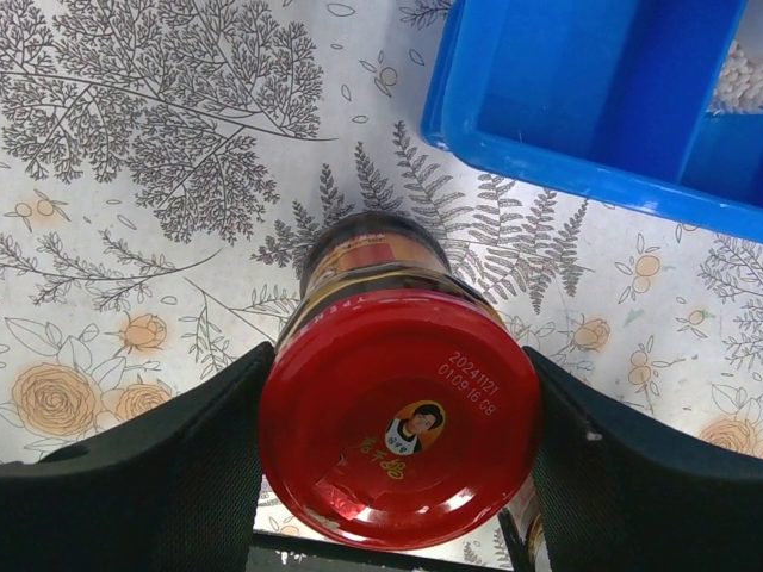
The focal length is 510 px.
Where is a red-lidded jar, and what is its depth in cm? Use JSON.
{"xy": [399, 410], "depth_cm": 11.2}
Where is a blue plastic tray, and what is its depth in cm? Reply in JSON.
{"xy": [571, 88], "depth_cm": 22.4}
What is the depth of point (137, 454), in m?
0.073
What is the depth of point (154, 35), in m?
0.204
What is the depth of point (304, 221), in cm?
23.2
